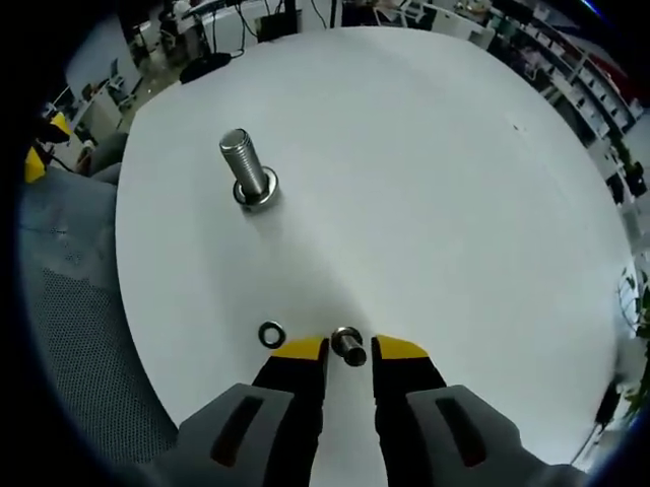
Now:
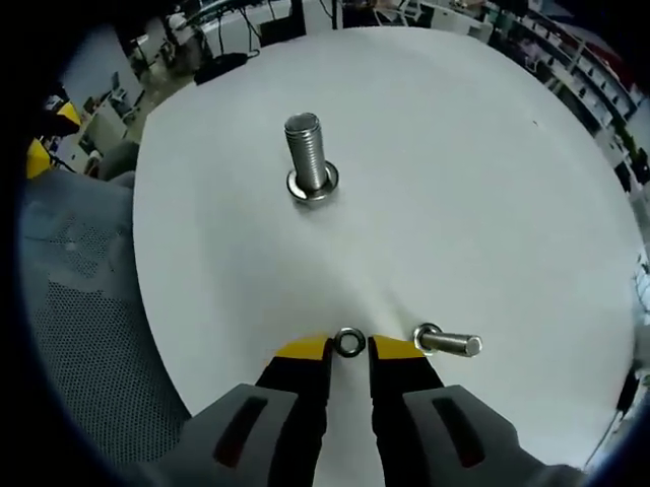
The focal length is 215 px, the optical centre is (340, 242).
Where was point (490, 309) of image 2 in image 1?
[429, 323]
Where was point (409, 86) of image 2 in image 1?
[380, 89]
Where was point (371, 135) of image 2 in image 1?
[325, 140]
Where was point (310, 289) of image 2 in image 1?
[247, 287]
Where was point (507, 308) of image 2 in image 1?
[451, 323]
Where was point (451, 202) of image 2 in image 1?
[397, 209]
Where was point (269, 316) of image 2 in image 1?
[213, 307]
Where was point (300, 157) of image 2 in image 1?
[237, 168]
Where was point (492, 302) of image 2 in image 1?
[432, 315]
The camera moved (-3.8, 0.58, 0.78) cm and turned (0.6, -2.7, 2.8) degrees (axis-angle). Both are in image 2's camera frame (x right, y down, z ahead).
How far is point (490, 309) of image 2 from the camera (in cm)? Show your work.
Same point in image 1: (429, 323)
Lens distortion: too large to triangulate
Estimated depth ≈ 12.5 cm
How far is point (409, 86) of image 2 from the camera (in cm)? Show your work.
Same point in image 1: (380, 89)
Lens distortion: too large to triangulate
Estimated depth ≈ 21.7 cm
